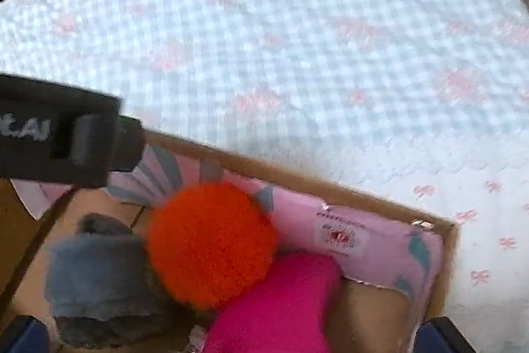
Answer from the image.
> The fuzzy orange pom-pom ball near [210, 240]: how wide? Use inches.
2.7 in.
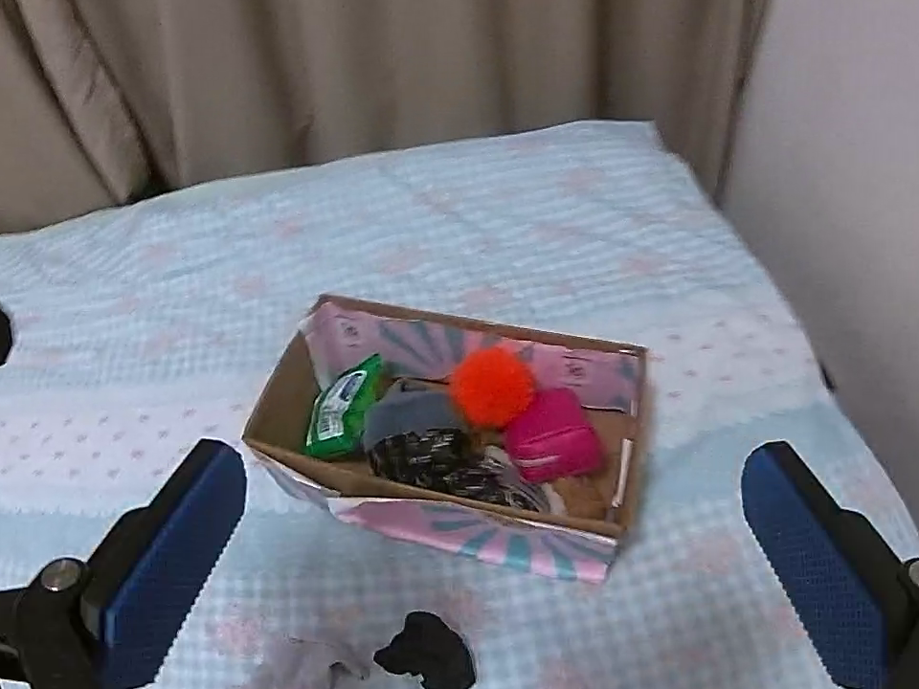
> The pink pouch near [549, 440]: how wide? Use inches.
2.6 in.
